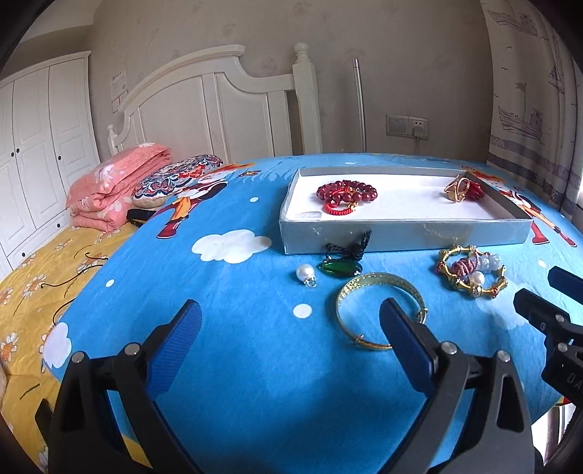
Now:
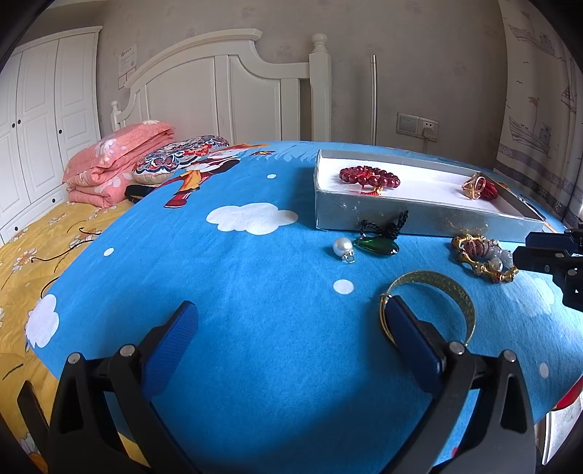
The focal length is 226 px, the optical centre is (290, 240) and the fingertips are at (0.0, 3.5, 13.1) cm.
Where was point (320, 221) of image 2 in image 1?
[288, 247]
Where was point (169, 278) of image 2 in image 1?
[159, 306]
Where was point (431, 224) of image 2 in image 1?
[401, 238]
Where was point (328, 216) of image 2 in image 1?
[295, 242]
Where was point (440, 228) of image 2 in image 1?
[411, 241]
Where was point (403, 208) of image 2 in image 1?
[366, 229]
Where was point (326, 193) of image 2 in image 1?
[289, 222]
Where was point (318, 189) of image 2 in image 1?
[281, 219]
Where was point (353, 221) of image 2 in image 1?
[321, 243]
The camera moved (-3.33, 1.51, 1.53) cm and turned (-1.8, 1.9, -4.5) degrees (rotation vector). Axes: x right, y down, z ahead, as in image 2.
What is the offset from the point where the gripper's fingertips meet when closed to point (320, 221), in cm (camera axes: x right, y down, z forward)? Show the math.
Same point in image 1: (288, 247)
Lens distortion: small
Corrected for the turn = (288, 247) rotated by (1.8, -1.9, 4.5) degrees = (280, 239)
Shift in x = 280 - 320 = -40 px
Pixels from centre = 280 - 290 = -10 px
Depth = (focal length * move right - pixels from centre * move ahead) / shift = (226 * (-3.33) - (-10) * 1.53) / (-40) = (-752.58 - (-15.3)) / (-40) = -737.28 / (-40) = 18.4 cm
Right of the camera = (x - centre x) * depth / focal length = (320 - 290) * 18.4 / 226 = 2.4 cm
Down from the camera = (y - centre y) * depth / focal length = (221 - 240) * 18.4 / 226 = -1.5 cm
Offset = (right, down, depth) - fingertips = (2.4, -1.5, 18.4) - (0.0, 3.5, 13.1) = (2.4, -5.0, 5.3) cm
Would closing now pinch that exact spot? no
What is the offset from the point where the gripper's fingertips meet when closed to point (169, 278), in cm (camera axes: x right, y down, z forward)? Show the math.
Same point in image 1: (159, 306)
Lens distortion: too large to triangulate
Depth by eye ~ 14.3 cm
Right of the camera ~ -8.6 cm
Down from the camera ~ 2.7 cm
Offset = (right, down, depth) - fingertips = (-8.6, 2.7, 14.3) - (0.0, 3.5, 13.1) = (-8.6, -0.8, 1.2) cm
Would closing now pinch that exact spot? no
